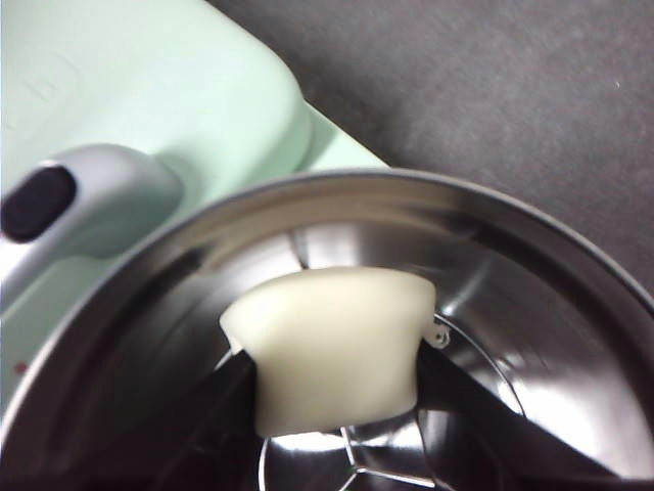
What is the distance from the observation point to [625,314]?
3.62 inches

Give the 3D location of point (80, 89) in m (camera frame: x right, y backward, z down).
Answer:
(-0.092, -0.167, -0.056)

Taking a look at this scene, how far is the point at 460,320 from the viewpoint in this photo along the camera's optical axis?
0.130m

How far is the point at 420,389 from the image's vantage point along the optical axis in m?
0.106

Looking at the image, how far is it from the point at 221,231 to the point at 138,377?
4.6 centimetres

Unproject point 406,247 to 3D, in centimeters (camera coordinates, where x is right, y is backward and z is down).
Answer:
(1.8, -11.4, 0.1)

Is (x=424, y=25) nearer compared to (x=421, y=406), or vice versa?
(x=421, y=406)

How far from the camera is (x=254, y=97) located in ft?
0.533

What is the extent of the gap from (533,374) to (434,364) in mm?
34

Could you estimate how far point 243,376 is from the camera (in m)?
0.101

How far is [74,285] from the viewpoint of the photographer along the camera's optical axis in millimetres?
148

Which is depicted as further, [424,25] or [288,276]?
[424,25]

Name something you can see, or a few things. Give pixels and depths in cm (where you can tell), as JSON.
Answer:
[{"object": "smooth white bun", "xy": [332, 349], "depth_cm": 9.8}, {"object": "small steamer", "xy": [531, 306], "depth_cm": 10.8}, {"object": "wire rack", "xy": [359, 470]}]

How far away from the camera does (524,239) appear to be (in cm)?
9.8

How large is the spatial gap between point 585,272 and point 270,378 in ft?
0.227

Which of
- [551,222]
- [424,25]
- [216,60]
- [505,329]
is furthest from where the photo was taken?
[424,25]

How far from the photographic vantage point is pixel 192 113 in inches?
6.36
